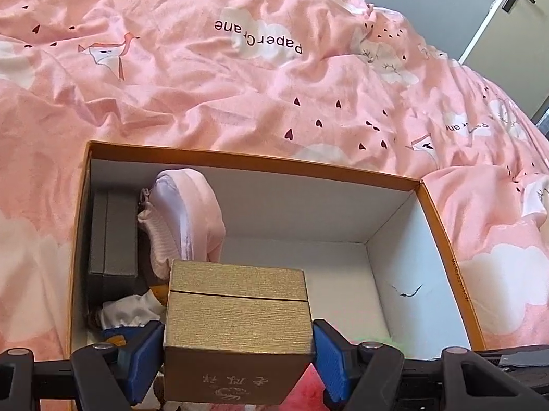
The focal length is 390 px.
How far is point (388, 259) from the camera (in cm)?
38.9
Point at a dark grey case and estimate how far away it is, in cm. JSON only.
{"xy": [112, 232], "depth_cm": 26.8}
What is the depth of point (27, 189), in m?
0.301
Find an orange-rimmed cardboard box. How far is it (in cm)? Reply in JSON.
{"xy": [253, 159], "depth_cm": 29.2}
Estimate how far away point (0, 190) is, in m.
0.278
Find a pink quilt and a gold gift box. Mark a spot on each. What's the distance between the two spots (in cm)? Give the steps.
Pink quilt: pixel (185, 70), depth ≈ 51.5 cm
Gold gift box: pixel (237, 325), depth ≈ 13.6 cm
Offset in the image plane ≈ 27.8 cm
Depth offset = 51.5 - 13.6 = 37.9 cm
Straight-line distance = √(offset in the image plane² + depth offset²) = √(27.8² + 37.9²) = 47.0 cm
